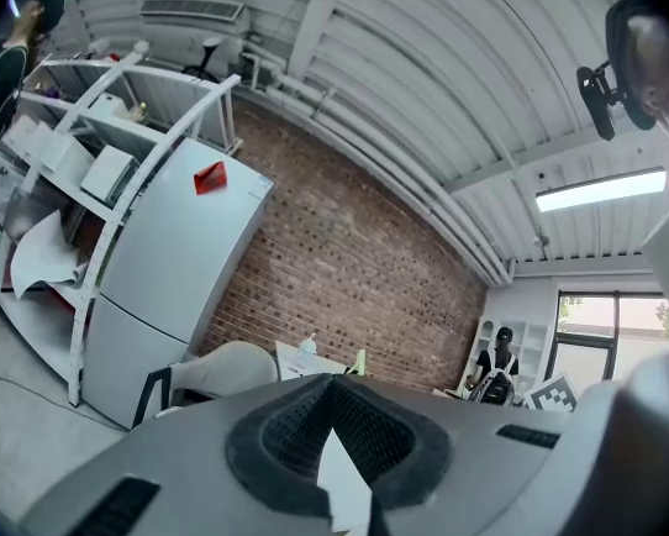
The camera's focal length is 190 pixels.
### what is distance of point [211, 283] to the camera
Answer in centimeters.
71.6cm

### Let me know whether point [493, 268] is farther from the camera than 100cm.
Yes

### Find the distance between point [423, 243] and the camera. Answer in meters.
2.089m

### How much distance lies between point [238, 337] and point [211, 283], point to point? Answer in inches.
29.1in

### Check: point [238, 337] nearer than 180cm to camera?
Yes

